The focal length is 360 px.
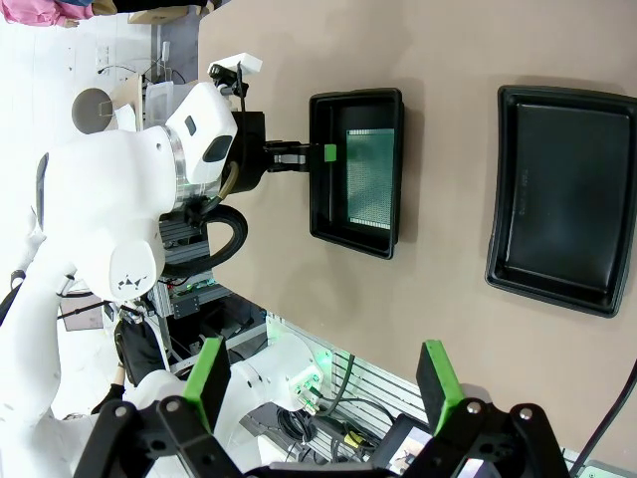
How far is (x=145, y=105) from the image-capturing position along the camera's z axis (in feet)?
5.622

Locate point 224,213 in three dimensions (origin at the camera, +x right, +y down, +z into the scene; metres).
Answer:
(-0.096, -0.036, 0.353)

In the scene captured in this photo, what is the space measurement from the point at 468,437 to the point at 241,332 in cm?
238.2

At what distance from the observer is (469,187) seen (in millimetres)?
343

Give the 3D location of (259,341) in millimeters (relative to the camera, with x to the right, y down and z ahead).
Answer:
(-411, 643, 2404)

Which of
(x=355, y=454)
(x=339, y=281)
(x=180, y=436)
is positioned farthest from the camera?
(x=355, y=454)

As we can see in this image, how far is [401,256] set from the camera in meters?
0.426

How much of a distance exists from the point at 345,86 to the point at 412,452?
0.643 meters

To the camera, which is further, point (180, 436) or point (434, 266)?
point (434, 266)

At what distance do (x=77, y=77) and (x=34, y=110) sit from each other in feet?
1.530

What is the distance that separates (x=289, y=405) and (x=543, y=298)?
669mm

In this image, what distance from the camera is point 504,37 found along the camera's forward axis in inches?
10.60

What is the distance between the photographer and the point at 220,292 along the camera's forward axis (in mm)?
1941

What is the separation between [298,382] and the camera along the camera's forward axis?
0.783m

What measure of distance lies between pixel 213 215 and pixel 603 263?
1.258 feet

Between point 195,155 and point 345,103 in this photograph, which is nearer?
point 195,155

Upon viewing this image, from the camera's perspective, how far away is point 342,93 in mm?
393

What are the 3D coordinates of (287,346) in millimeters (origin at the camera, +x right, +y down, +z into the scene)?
(-75, 234, 833)

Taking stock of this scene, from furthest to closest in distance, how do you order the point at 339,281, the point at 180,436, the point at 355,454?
the point at 355,454 → the point at 339,281 → the point at 180,436

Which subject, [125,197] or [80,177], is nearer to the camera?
[80,177]

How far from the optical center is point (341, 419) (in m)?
0.801

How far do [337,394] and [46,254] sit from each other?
0.629 metres

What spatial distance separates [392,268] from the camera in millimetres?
441
